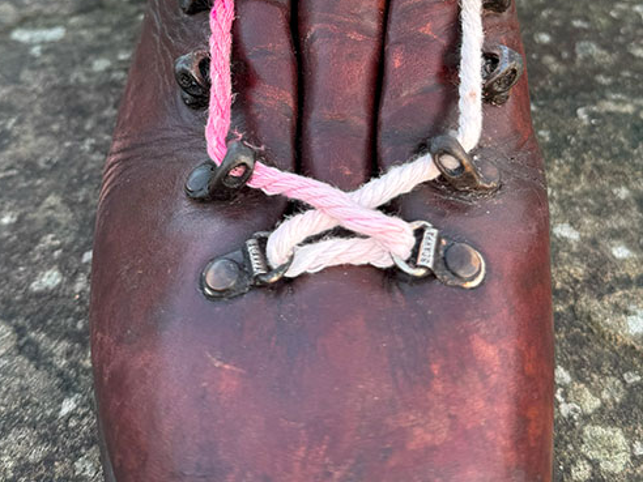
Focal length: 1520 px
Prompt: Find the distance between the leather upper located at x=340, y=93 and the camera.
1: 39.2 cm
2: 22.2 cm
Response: 1: 39.2 cm

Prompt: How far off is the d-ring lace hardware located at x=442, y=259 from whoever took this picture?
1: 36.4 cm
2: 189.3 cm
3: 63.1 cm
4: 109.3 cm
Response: 1: 36.4 cm

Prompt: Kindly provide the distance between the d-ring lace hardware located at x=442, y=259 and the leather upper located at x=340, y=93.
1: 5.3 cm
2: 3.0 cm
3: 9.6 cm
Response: 1: 5.3 cm

